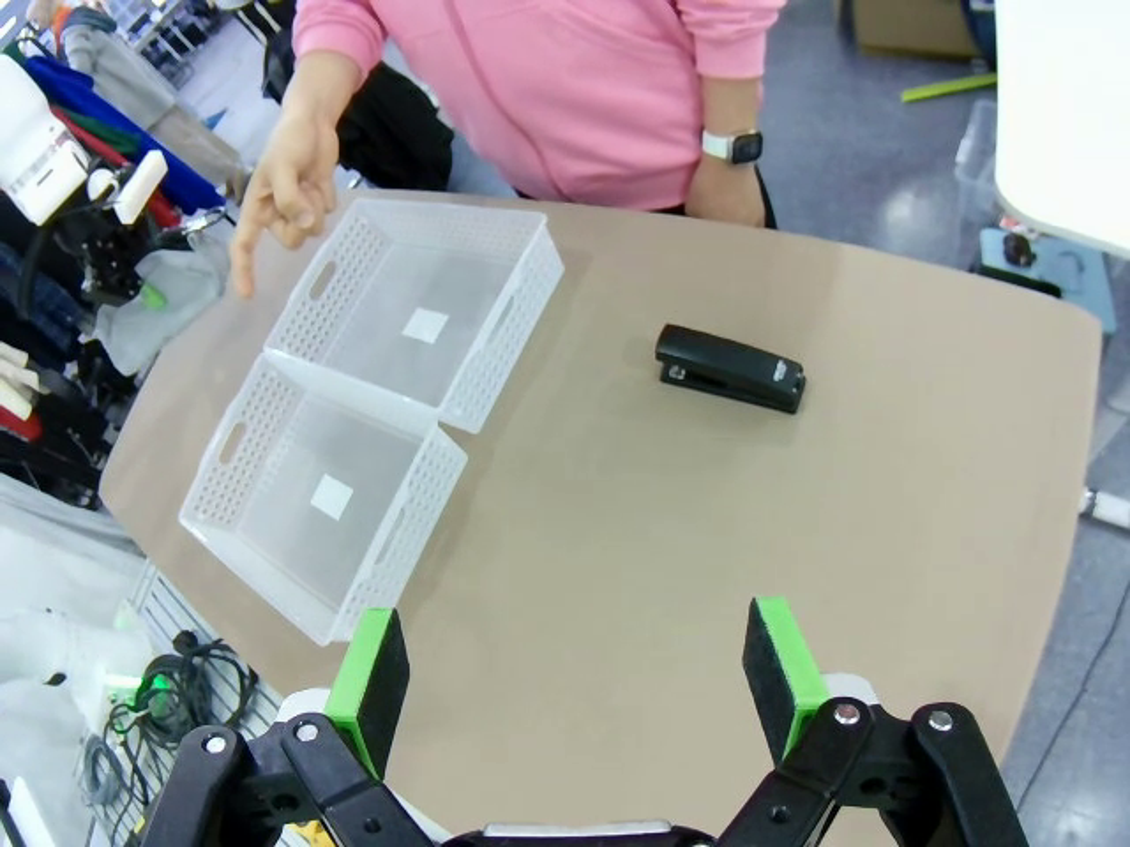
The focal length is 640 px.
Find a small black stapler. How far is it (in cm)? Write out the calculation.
Position in the image: (703, 362)
Endpoints: (655, 350), (804, 387)
Apparent size = √((804 − 655)² + (387 − 350)²) = 154 px
Actual size ≈ 11.8 cm
Depth = focal length × actual size ÷ apparent size = 640 × 11.8 ÷ 154 = 49.0 cm
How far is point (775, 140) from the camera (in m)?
1.755
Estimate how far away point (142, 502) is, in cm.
79.2
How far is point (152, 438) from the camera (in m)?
0.835
